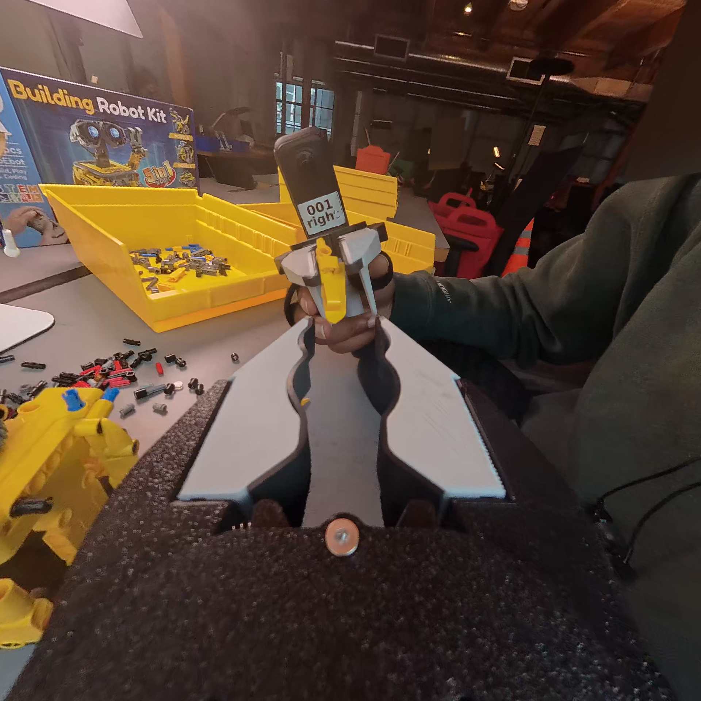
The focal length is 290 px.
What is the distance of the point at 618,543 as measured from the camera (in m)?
0.16

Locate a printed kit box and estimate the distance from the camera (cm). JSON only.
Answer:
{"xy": [102, 133], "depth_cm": 47.3}

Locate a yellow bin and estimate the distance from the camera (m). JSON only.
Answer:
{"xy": [114, 242], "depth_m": 0.276}

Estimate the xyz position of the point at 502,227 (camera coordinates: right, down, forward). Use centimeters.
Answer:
(60.7, -48.9, 117.1)

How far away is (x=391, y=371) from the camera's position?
10.4 centimetres

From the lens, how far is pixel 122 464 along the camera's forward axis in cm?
13.5

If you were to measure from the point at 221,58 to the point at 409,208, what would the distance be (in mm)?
2363

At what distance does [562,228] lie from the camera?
3.00 metres

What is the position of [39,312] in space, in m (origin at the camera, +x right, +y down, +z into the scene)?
(-0.346, -0.042, 0.327)

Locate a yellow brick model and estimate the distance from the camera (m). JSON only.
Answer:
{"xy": [57, 447], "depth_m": 0.110}

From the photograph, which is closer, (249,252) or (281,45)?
(249,252)

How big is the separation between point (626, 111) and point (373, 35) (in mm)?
3722

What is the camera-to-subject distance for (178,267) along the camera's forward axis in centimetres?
46.7

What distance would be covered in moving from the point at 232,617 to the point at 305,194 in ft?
0.94

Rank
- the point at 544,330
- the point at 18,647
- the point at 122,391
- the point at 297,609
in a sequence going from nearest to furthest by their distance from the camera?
1. the point at 297,609
2. the point at 18,647
3. the point at 122,391
4. the point at 544,330

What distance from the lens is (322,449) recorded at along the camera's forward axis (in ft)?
0.79

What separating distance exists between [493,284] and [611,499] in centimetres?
26.3

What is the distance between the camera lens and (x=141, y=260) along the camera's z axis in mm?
470

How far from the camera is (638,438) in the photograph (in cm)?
17.1

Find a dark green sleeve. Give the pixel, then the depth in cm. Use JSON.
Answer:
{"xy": [531, 284], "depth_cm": 35.9}

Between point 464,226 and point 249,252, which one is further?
point 464,226
